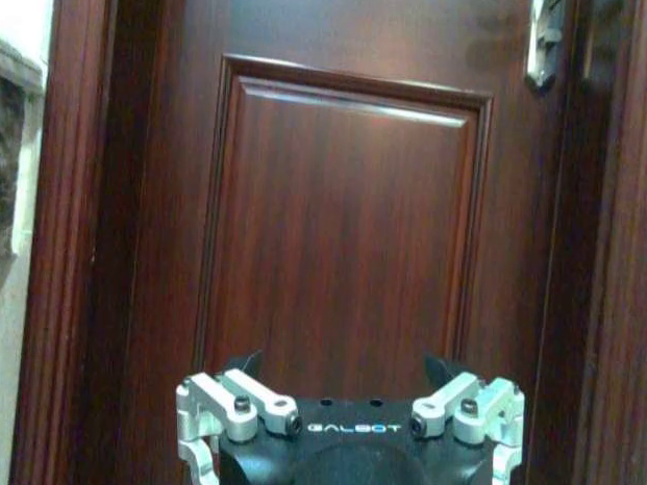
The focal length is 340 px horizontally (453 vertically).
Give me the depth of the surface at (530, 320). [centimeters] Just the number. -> 52.9
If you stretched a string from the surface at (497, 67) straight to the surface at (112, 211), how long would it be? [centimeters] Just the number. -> 61.9
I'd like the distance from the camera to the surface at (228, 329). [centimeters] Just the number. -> 56.1
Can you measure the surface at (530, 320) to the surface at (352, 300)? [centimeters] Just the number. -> 28.2
